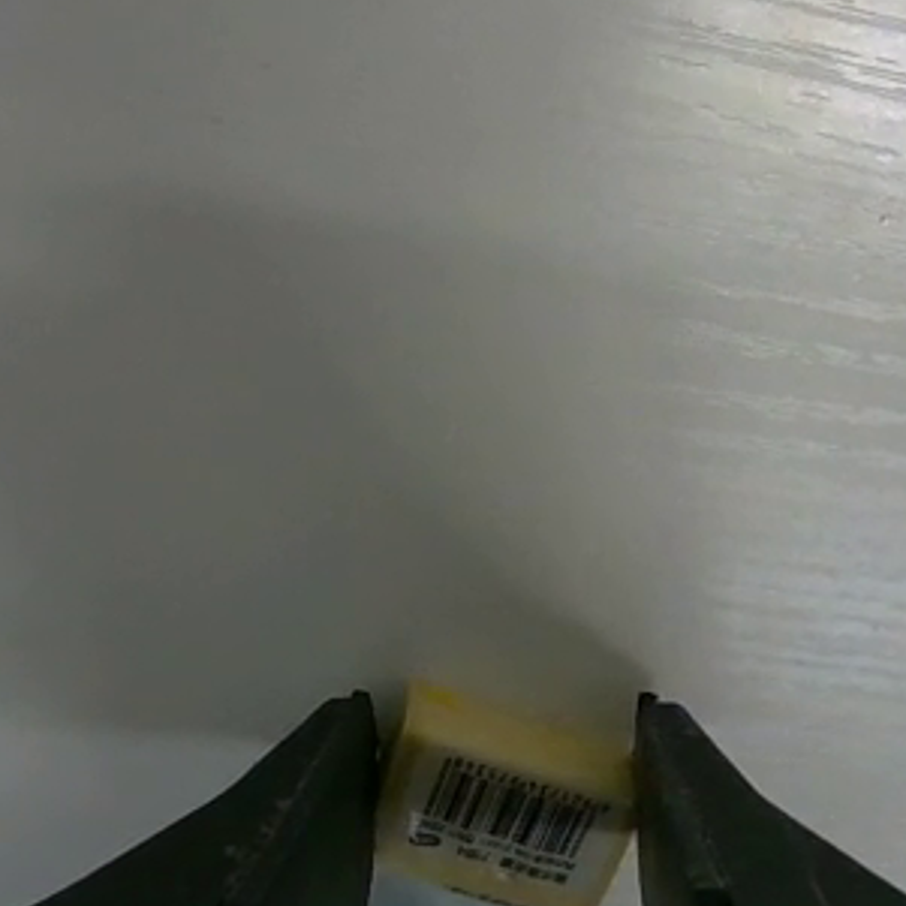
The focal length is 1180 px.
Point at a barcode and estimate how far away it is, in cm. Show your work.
Location: (477, 802)
Endpoints: (431, 787), (586, 835)
Span in pixels = sqrt((586 - 431)^2 + (835 - 787)^2) = 162 px
Real span ≈ 2.0 cm
Depth = focal length * real span / span in pixels = 1180 * 2.0 / 162 = 14.6 cm
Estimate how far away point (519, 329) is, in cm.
13.0
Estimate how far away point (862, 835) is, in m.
0.162
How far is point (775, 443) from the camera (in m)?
0.137
